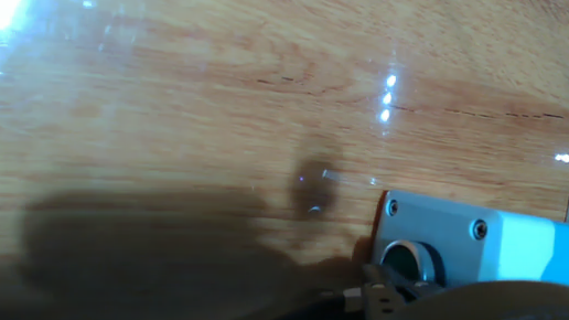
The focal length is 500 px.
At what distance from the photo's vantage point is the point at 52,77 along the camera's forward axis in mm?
190

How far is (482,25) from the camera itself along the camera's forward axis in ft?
0.90

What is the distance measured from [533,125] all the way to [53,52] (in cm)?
26.2

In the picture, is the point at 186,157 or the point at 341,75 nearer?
the point at 186,157

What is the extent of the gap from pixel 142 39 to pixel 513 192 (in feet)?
0.75

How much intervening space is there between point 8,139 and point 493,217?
179mm

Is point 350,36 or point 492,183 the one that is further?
point 492,183

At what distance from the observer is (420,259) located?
20.2cm

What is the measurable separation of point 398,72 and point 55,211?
0.17 m

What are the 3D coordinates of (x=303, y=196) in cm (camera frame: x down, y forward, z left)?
(1.8, 24.0, -0.9)

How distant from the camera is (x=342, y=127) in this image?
244 millimetres

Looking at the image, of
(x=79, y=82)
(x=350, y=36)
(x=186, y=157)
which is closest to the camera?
(x=79, y=82)

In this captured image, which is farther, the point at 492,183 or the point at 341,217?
the point at 492,183

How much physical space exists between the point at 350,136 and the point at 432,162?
55 mm

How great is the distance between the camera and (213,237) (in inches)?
8.77

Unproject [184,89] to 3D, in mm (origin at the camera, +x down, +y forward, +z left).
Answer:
(-29, 210, 42)

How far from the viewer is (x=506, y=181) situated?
295 millimetres

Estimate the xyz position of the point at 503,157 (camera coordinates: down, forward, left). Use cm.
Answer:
(-0.2, 29.2, -12.9)

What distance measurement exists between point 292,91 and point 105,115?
0.08 metres

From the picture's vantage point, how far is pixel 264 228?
0.23m

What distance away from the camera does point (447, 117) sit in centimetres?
27.1

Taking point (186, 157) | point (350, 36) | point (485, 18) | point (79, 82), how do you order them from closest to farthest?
point (79, 82), point (186, 157), point (350, 36), point (485, 18)

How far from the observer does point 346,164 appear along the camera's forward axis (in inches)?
9.74
